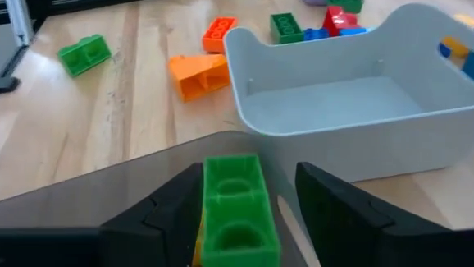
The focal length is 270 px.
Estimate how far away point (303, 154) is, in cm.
16.9
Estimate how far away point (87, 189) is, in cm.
23.5
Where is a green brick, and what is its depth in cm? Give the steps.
Location: (80, 56)
Edge pixels: (63, 65), (106, 43)
Size in pixels = √((106 − 63)² + (65 − 43)²) = 48 px
Physical size ≈ 6.3 cm
Depth = focal length × physical size ÷ size in pixels = 270 × 6.3 ÷ 48 = 35.4 cm
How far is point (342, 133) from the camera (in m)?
0.16
